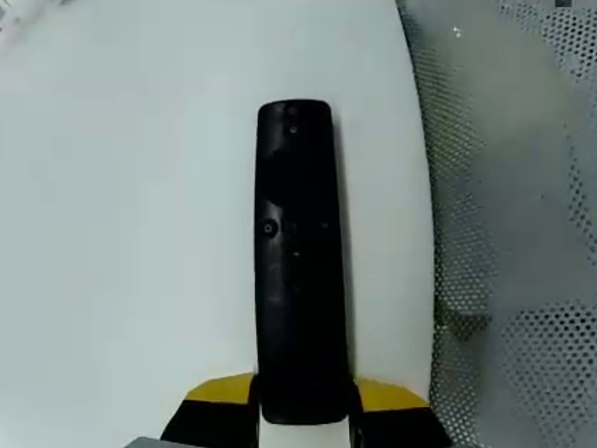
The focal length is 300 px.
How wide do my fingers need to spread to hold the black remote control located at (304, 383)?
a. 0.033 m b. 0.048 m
a.

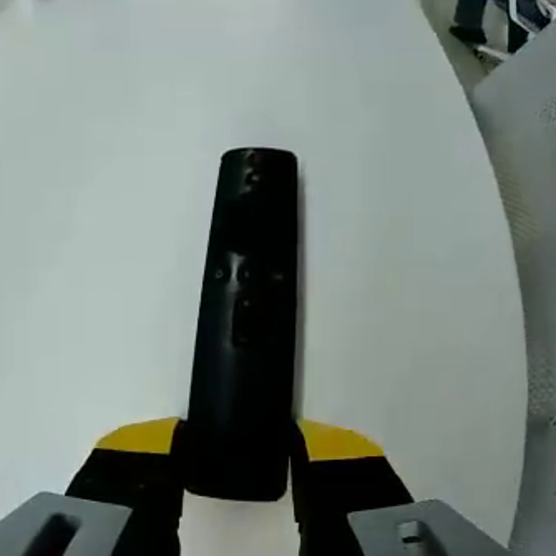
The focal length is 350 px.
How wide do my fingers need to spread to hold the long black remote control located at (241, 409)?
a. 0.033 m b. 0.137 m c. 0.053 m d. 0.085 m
a.

